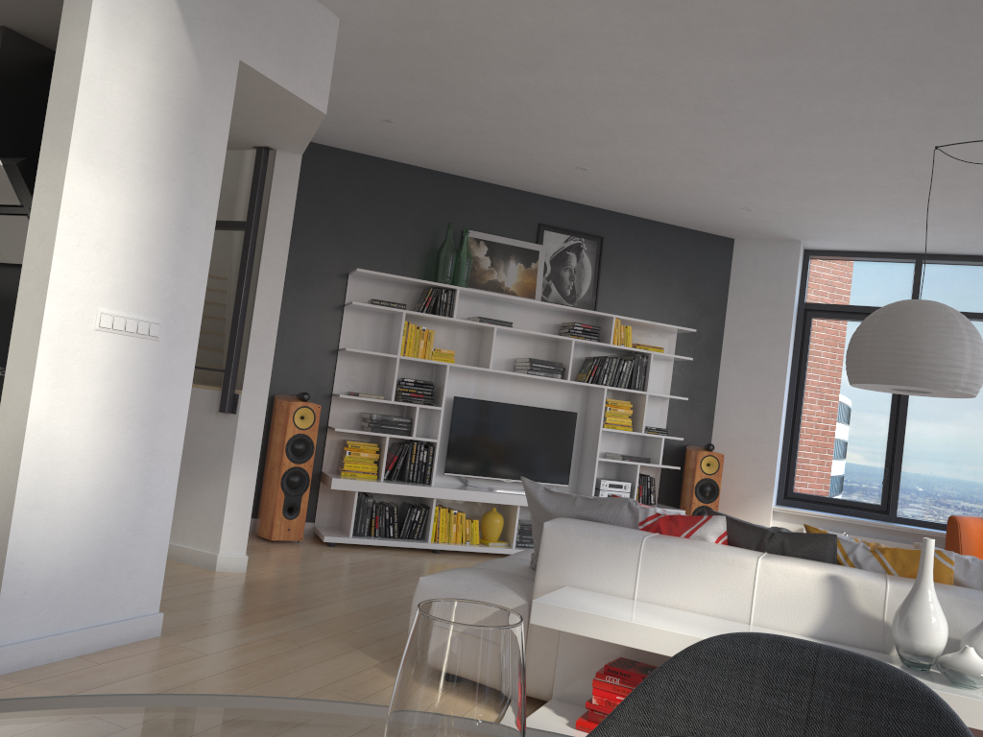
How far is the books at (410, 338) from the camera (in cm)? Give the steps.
Opposite edges: (413, 323), (408, 356)
Actual span ≈ 25.8 cm
Apparent span = √((413 - 408)² + (356 - 323)²) = 33 px
Focal length ≈ 850 px
Depth = focal length × actual span / apparent span = 850 × 25.8 / 33 = 664.5 cm
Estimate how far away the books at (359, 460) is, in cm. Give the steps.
Opposite edges: (341, 458), (378, 460)
Actual span ≈ 27.7 cm
Apparent span = √((378 - 341)² + (460 - 458)²) = 37 px
Depth = focal length × actual span / apparent span = 850 × 27.7 / 37 = 636.4 cm
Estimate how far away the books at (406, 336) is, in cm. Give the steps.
Opposite edges: (407, 320), (403, 356)
Actual span ≈ 27.4 cm
Apparent span = √((407 - 403)² + (356 - 320)²) = 36 px
Depth = focal length × actual span / apparent span = 850 × 27.4 / 36 = 646.9 cm
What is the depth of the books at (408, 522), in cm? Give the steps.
Opposite edges: (413, 505), (403, 538)
Actual span ≈ 26.2 cm
Apparent span = √((413 - 403)² + (538 - 505)²) = 34 px
Depth = focal length × actual span / apparent span = 850 × 26.2 / 34 = 655.0 cm
